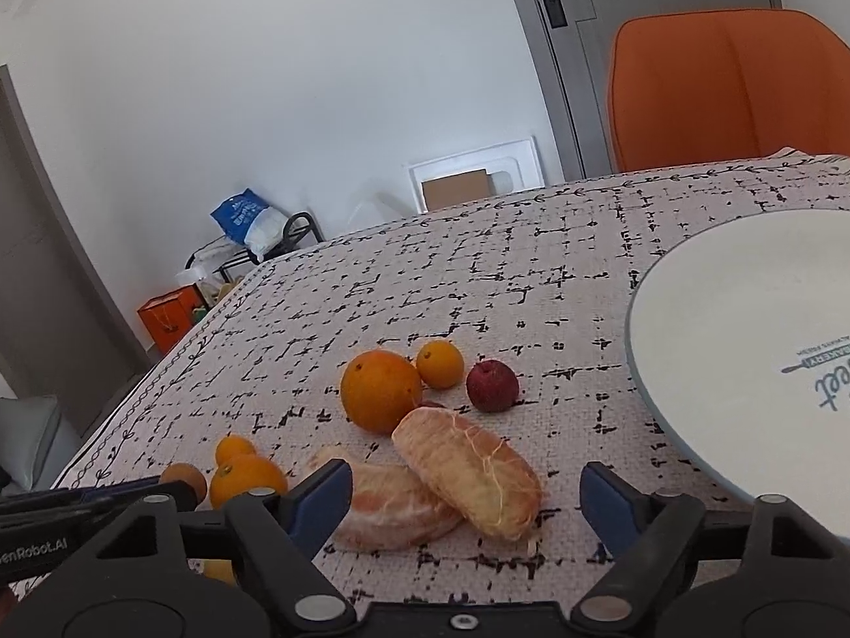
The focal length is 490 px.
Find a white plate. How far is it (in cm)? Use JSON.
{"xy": [800, 351], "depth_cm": 18.4}
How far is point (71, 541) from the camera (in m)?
0.126
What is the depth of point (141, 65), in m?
1.526
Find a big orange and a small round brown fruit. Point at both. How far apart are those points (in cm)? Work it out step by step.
Big orange: pixel (379, 389), depth ≈ 22.6 cm
Small round brown fruit: pixel (491, 383), depth ≈ 22.1 cm
Offset in the image plane ≈ 5.2 cm
Depth offset = 22.6 − 22.1 = 0.5 cm
Total distance = √(offset in the image plane² + depth offset²) = √(5.2² + 0.5²) = 5.2 cm
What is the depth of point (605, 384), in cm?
21.7
